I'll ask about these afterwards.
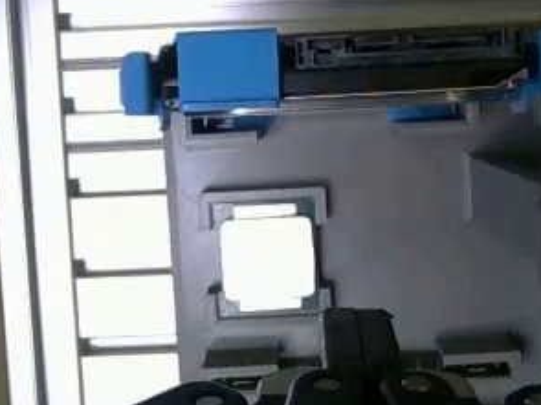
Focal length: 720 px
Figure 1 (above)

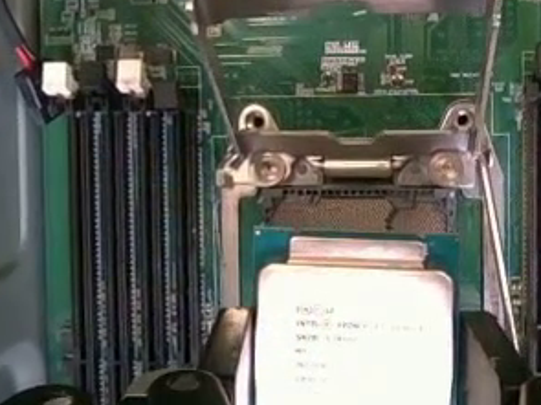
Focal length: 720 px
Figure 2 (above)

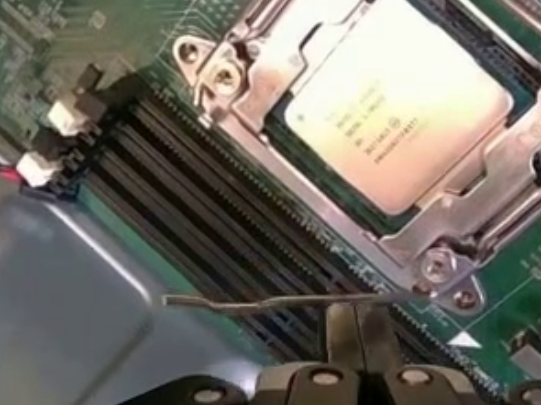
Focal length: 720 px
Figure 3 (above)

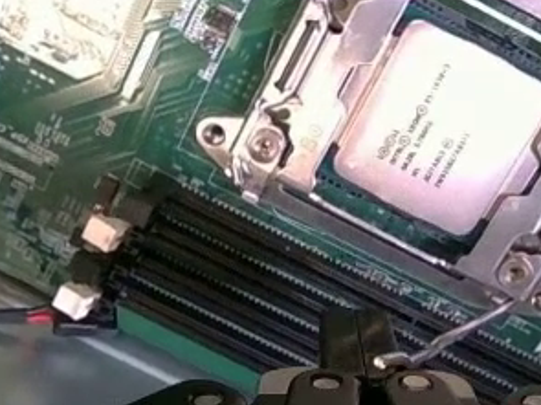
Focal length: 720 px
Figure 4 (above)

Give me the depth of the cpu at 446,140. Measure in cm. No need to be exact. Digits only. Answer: 17
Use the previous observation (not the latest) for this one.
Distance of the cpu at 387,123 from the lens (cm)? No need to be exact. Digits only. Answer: 16
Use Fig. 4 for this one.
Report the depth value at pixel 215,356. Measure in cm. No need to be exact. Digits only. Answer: 20
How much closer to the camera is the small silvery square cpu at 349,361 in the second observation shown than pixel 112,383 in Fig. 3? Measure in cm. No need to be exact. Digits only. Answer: 4
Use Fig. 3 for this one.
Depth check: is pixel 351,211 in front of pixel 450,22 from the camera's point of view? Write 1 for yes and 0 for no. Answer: 0
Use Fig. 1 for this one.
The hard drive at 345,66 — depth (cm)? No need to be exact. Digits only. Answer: 19
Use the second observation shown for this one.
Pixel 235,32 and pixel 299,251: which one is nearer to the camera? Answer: pixel 299,251
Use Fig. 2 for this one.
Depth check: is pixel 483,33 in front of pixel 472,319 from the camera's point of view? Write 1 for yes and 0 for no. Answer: 0
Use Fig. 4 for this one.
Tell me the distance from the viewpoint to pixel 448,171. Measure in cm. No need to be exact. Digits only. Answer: 17
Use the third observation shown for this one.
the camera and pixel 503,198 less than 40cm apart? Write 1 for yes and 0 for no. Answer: 1
